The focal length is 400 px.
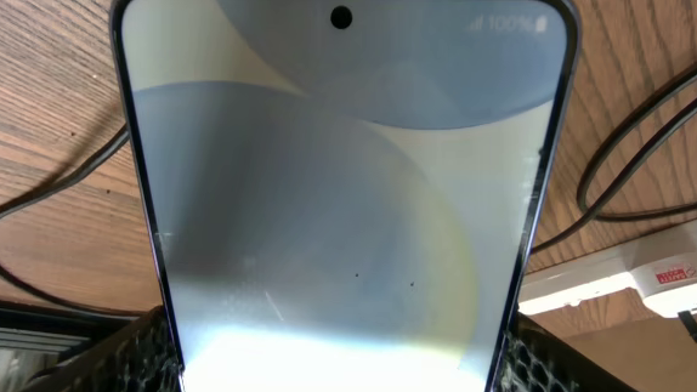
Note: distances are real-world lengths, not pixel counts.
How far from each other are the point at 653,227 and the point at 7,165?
42.6 centimetres

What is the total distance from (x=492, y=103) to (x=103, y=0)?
4.84 inches

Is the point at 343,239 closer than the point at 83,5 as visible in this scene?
Yes

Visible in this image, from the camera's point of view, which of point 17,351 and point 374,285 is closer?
point 374,285

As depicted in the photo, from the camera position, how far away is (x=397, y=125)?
0.064 m

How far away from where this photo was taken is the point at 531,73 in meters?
0.059

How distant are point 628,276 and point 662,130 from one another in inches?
7.00

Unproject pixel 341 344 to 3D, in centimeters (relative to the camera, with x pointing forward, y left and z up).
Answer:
(8.6, 0.1, -3.2)

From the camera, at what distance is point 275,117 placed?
6.4cm

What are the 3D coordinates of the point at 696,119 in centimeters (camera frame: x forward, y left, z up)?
(20.5, -18.2, 4.0)

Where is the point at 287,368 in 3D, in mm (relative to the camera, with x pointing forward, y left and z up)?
(90, 14, -39)

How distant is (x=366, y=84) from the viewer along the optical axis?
0.200ft

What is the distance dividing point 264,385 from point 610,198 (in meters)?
0.248

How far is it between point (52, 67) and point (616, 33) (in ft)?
0.690

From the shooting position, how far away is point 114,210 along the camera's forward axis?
212 mm

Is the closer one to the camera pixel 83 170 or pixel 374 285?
pixel 374 285

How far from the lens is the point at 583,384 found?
0.062m

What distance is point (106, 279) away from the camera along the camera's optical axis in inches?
11.14

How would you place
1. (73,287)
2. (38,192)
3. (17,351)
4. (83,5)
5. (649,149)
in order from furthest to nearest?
(17,351) > (73,287) > (649,149) > (38,192) > (83,5)

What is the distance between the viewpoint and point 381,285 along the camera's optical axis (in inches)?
3.10

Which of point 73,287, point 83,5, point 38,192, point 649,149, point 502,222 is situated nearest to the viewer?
point 502,222

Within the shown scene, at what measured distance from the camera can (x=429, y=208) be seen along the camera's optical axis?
2.77 inches

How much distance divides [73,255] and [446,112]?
27.0cm
